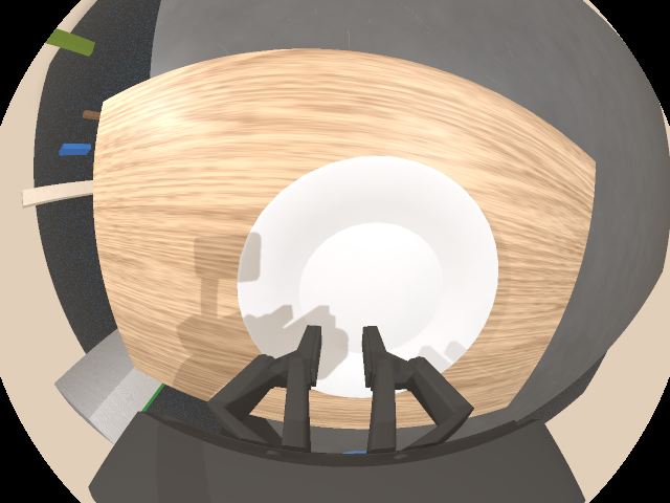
In the approach direction, what's the distance between the fingertips and the plate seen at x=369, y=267? Tell me briefly. 2.4 in forward.
How far would the fingers have to move in a straight line to touch point x=492, y=118? Tell me briefly. approx 8.2 in
How far up or down in the gripper frame must the TCP shift to be aligned with the plate? Answer in a sentence. Nudge it 0.6 in up.
What is the fingertip distance to point x=225, y=355? Answer in a sentence. I'd put it at 6.6 in.
Left or right of the gripper: the plate? Tell me briefly. right
How far forward, along the gripper's axis, is point x=537, y=139 from the tips of the jaws? Tell me briefly. 2.8 in forward.
gripper has to go left to reach point x=537, y=139? No.
